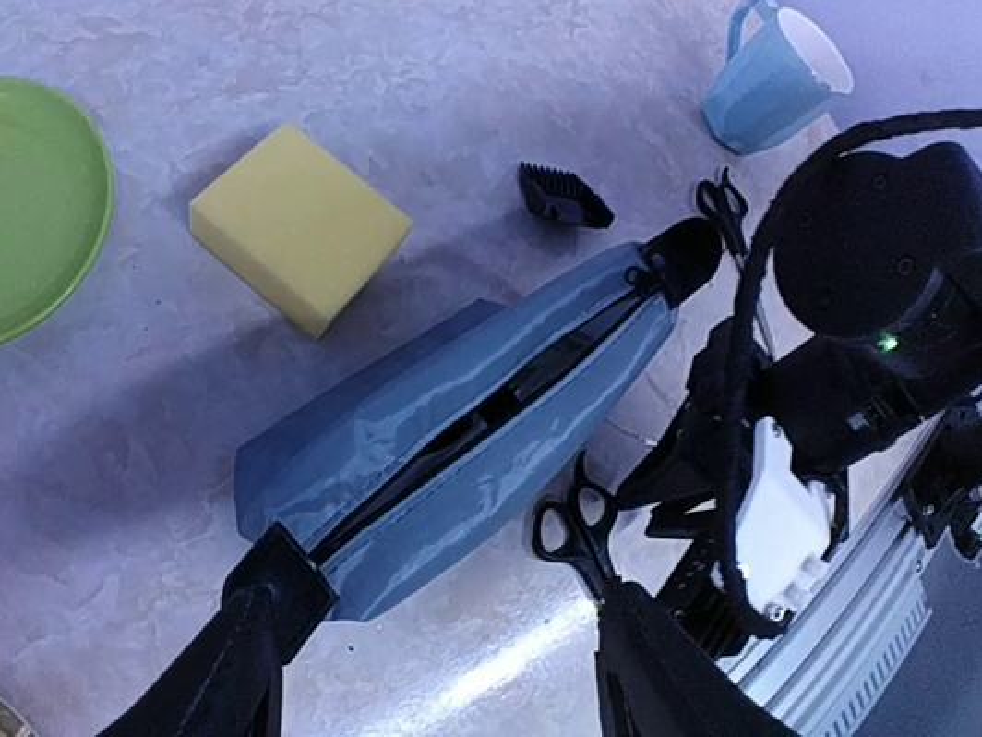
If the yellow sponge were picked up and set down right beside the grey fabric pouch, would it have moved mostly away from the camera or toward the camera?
Toward the camera.
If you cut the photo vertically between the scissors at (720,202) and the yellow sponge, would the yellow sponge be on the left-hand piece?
Yes.
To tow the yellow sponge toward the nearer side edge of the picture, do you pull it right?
No.
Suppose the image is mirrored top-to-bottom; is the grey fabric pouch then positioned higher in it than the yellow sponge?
Yes.
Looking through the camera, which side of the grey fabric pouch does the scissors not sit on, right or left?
Left.
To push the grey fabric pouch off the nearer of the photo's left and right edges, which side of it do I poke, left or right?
Right.
